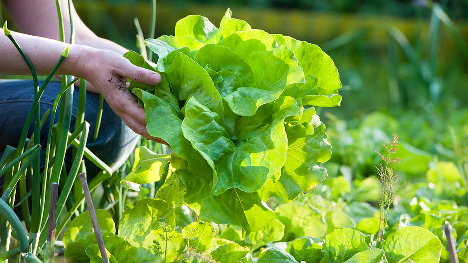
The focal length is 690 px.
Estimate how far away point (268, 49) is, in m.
1.201
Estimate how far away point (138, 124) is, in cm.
121.4
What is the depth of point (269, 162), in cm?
113.0
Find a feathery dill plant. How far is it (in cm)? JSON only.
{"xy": [387, 181], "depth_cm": 128.5}
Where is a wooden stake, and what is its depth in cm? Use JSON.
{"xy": [52, 216], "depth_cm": 118.7}
